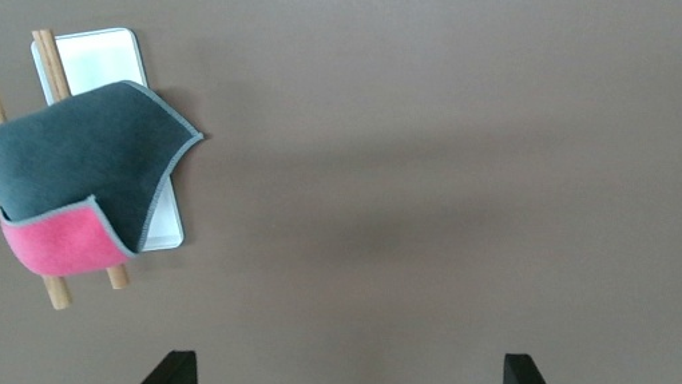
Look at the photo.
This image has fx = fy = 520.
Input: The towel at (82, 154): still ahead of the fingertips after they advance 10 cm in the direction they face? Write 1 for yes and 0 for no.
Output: 1
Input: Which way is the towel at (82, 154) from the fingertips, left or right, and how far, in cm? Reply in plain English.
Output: The left/right displacement of the towel at (82, 154) relative to the tool tip is 24.9 cm to the left.
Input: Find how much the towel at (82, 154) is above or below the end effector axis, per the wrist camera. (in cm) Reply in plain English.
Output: The vertical component of the towel at (82, 154)'s offset from the gripper axis, in the wrist image, is 4.8 cm up.
